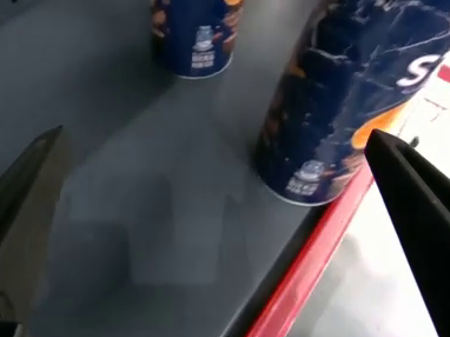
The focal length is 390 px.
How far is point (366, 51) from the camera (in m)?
0.161
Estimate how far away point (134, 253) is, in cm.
22.7
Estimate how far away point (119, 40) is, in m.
0.329
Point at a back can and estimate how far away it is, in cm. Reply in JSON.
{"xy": [397, 10], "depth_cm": 14.4}
